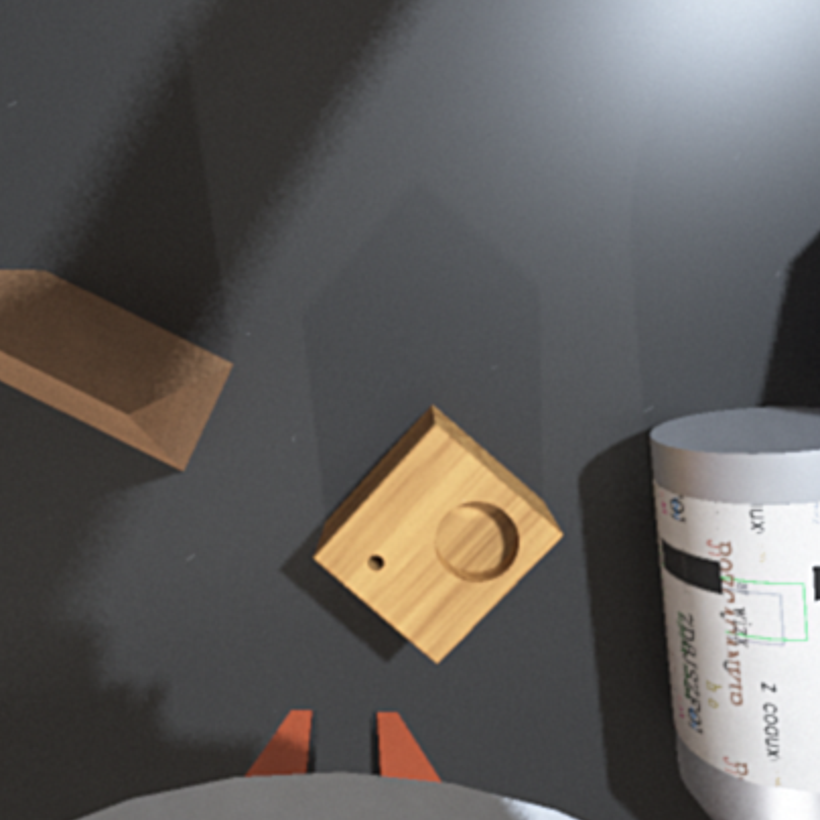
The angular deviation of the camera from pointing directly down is 10°.
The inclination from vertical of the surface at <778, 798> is 64°.
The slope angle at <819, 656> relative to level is 2°.
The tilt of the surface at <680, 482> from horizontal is 66°.
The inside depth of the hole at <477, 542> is 9 mm.
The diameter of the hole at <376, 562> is 6 mm.
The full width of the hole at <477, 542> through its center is 28 mm.
